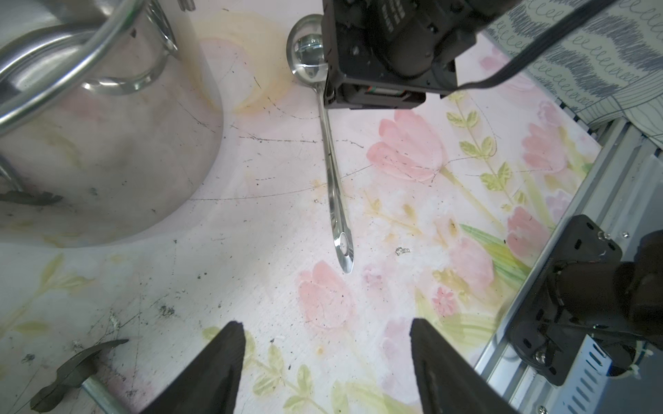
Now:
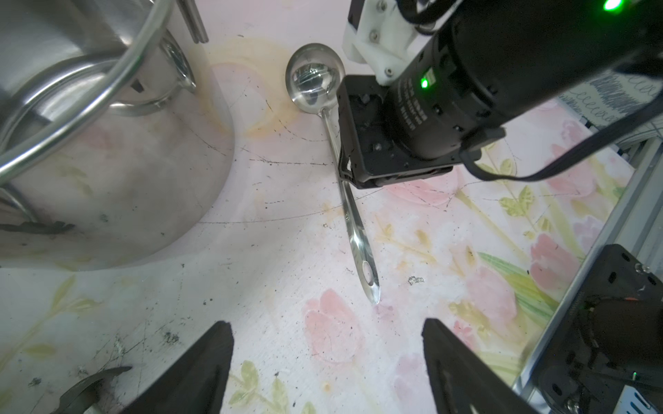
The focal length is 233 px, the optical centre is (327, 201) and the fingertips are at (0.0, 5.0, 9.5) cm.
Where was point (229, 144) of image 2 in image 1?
[218, 121]
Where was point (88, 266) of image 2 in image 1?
[77, 242]
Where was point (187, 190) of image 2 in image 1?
[177, 166]
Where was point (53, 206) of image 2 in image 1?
[40, 175]
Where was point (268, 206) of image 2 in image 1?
[259, 183]
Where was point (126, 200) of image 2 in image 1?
[116, 173]
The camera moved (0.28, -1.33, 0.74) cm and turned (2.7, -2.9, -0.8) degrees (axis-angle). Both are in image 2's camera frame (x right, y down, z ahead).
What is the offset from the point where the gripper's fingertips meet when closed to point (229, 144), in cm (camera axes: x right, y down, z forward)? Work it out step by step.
Same point in image 1: (218, 121)
Lens distortion: small, but non-square pixels can throw off triangulation
Depth by eye ≈ 26.4 cm
Right of the camera ≈ -11.1 cm
Down from the camera ≈ -6.1 cm
Offset = (right, down, depth) - fingertips = (-11.1, -6.1, 26.4) - (0.0, 5.0, 9.5) = (-11.1, -11.1, 16.9) cm
Is that point where the fingertips would close? no
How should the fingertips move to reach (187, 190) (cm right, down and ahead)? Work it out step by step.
Same point in image 1: (177, 166)
Lens distortion: small, but non-square pixels can throw off triangulation
Depth by eye ≈ 20.3 cm
Right of the camera = (x - centre x) * depth / focal length = (187 - 327) * 20.3 / 233 = -12.2 cm
Down from the camera = (y - centre y) * depth / focal length = (190 - 201) * 20.3 / 233 = -1.0 cm
Offset = (right, down, depth) - fingertips = (-12.2, -1.0, 20.3) - (0.0, 5.0, 9.5) = (-12.2, -6.0, 10.8) cm
Is that point where the fingertips would close? no
